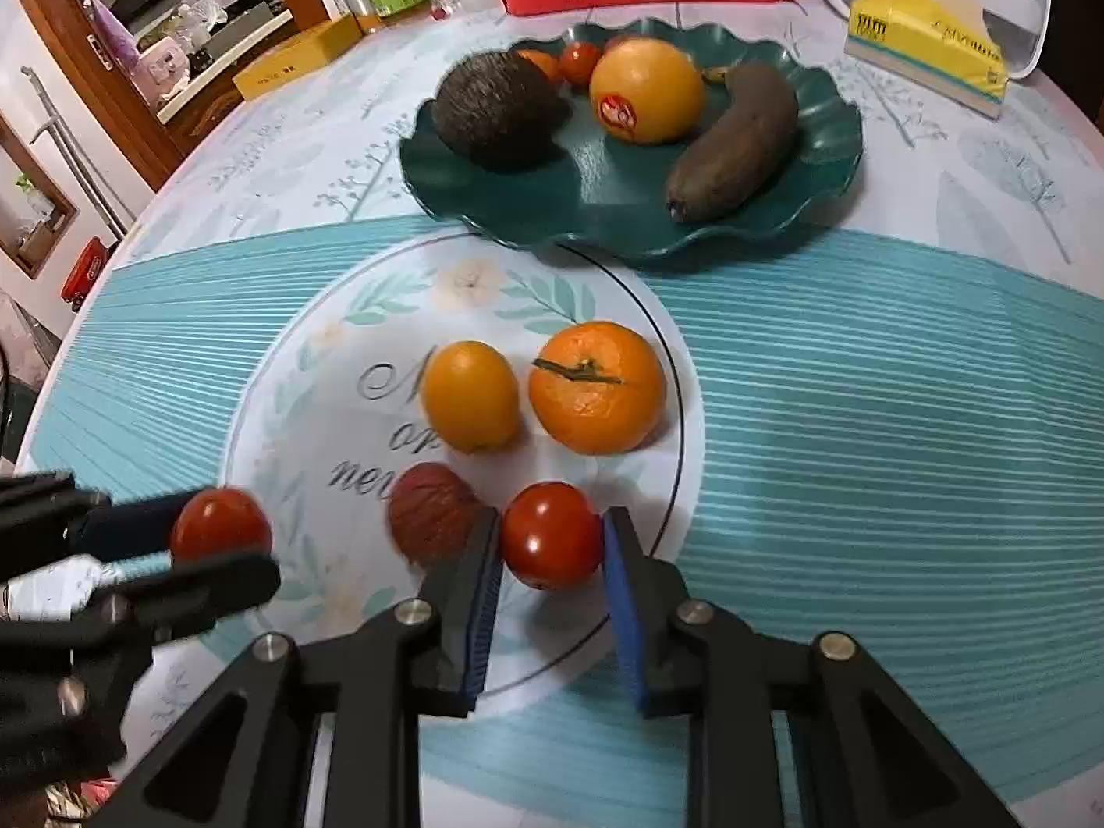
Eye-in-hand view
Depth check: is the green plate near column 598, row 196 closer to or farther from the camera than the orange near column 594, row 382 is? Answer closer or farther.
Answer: Farther.
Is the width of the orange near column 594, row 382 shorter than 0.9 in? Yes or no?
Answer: No.
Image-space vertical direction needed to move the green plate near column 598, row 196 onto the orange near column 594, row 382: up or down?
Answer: Down.
